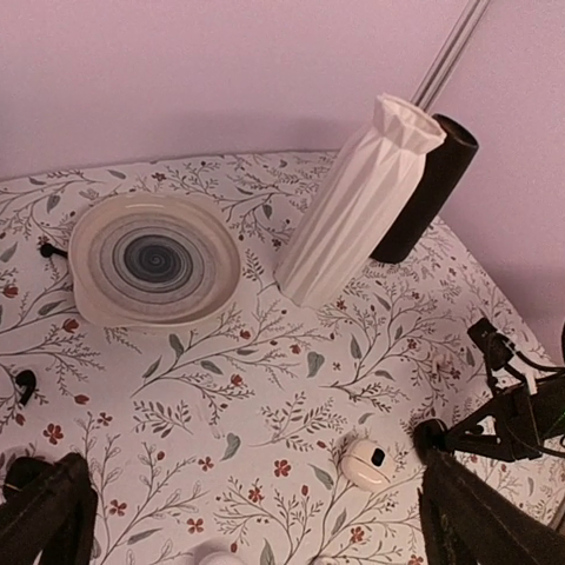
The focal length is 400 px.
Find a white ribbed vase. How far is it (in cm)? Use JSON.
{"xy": [373, 177], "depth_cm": 32.4}
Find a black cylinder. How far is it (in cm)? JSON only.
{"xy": [450, 159], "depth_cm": 42.8}
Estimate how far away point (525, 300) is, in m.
0.638
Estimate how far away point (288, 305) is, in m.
0.452
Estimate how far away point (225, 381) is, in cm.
36.7
